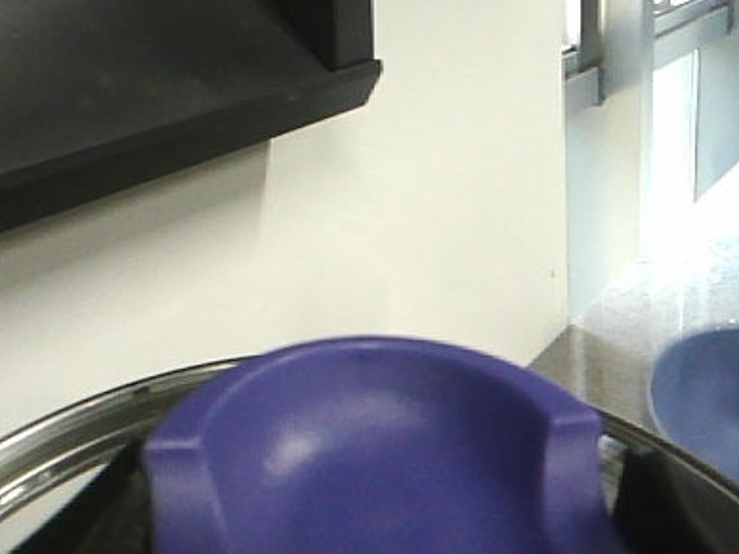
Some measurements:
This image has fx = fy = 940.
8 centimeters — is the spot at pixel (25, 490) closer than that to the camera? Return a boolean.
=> False
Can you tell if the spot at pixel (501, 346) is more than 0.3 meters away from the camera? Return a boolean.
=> True
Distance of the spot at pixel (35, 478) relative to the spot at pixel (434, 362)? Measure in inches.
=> 3.1
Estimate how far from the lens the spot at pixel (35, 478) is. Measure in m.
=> 0.159
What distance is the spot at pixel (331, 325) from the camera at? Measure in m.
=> 0.586
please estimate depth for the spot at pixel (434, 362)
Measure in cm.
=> 11.7
